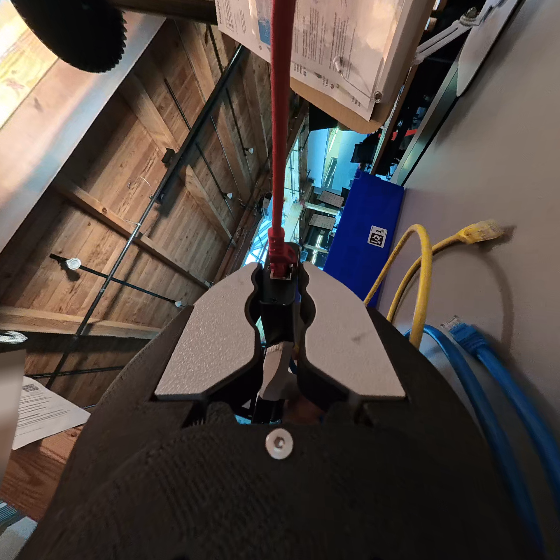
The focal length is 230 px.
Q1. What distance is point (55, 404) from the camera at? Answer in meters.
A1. 0.898 m

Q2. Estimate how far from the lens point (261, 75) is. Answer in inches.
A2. 193.5 in

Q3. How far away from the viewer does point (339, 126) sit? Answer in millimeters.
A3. 1848 mm

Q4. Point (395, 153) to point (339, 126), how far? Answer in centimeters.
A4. 52.5 cm

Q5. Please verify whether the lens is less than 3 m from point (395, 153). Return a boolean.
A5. True

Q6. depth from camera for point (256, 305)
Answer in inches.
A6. 4.1 in

